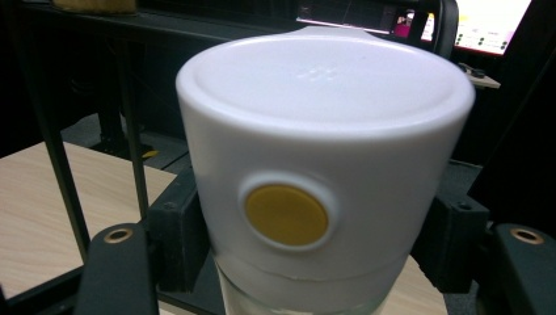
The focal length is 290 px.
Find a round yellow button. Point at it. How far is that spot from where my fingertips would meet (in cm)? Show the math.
Where the fingertips would meet: at (300, 174), depth: about 11.2 cm
Round yellow button: at (286, 213), depth: about 5.2 cm
Forward = object depth - fingertip depth = 5.2 - 11.2 = -6.0 cm
Right of the fingertips: about -0.7 cm
Down from the fingertips: about 0.4 cm
Distance = sqrt(forward^2 + right^2 + down^2) = sqrt((-6.0)^2 + (-0.7)^2 + 0.4^2) = 6.1 cm
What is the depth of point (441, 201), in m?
0.071
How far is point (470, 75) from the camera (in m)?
1.381
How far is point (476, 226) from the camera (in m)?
0.069
